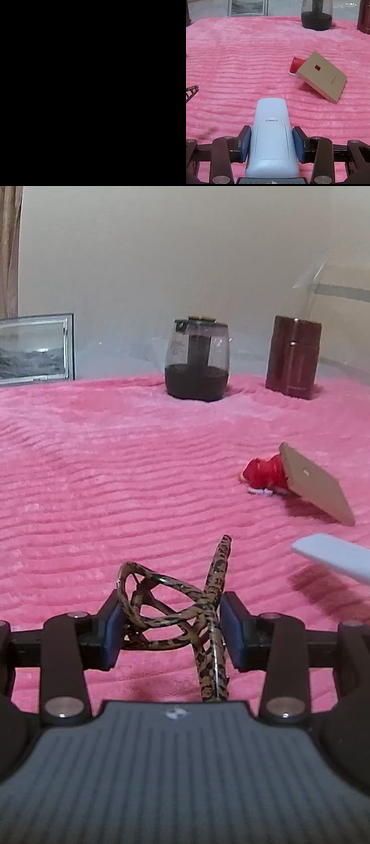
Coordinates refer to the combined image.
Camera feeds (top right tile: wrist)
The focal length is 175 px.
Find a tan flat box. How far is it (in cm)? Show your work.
Pixel: (322, 76)
Endpoints: (304, 61), (342, 91)
Apparent span = sqrt((342 - 304)^2 + (91 - 61)^2) = 48 px
True span: about 8.9 cm
Distance = focal length * true span / apparent span = 175 * 8.9 / 48 = 32.4 cm
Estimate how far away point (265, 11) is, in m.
0.812
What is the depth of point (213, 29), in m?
0.612
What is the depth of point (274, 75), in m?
0.359
